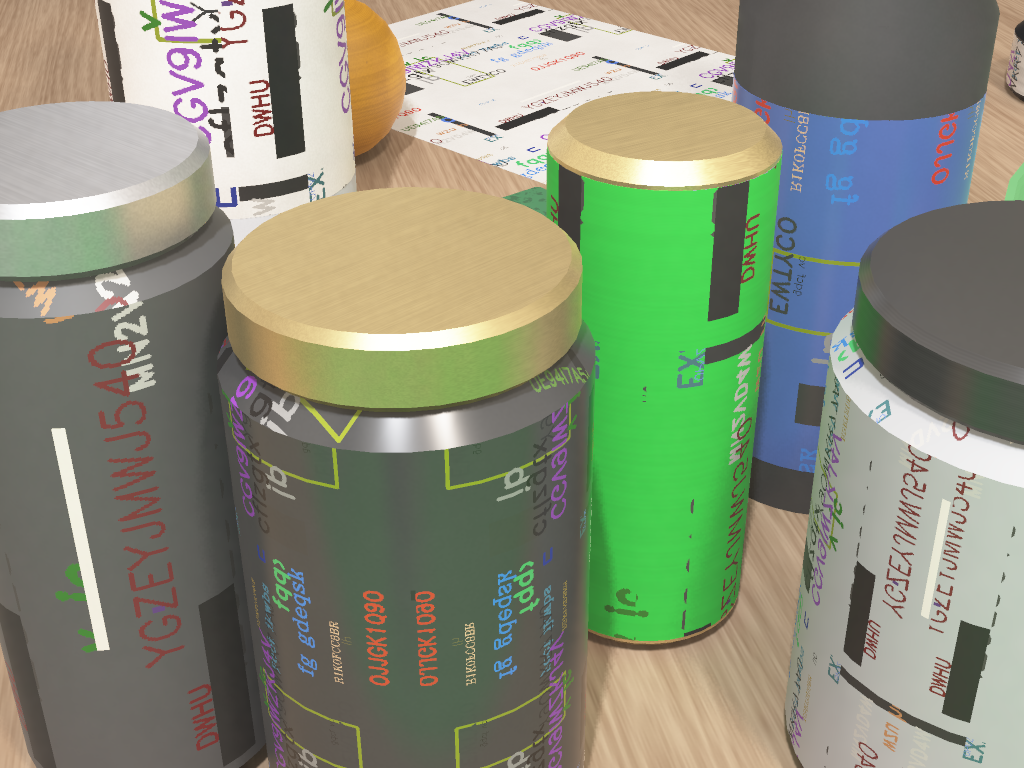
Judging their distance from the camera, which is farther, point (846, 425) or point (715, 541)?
point (715, 541)

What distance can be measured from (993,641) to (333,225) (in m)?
0.147

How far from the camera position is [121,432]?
263 mm

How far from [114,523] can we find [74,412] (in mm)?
26

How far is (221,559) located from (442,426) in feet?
0.264

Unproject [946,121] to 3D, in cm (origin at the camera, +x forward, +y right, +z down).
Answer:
(35.3, 11.0, -6.7)

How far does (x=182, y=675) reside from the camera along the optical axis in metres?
0.296

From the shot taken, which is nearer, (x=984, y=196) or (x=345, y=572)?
(x=345, y=572)

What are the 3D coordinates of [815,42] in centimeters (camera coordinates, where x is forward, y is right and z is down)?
(34.4, 7.5, -8.4)

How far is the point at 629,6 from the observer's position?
2.872ft

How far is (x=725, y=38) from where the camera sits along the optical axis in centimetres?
81.7

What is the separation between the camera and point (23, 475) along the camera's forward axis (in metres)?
0.266

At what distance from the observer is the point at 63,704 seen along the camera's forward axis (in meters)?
0.297

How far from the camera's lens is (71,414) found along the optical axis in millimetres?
258

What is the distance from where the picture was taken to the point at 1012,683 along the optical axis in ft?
0.866

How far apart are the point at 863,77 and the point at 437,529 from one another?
17.4cm

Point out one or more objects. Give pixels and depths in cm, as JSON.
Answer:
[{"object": "jar", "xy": [413, 479], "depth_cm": 23.6}]
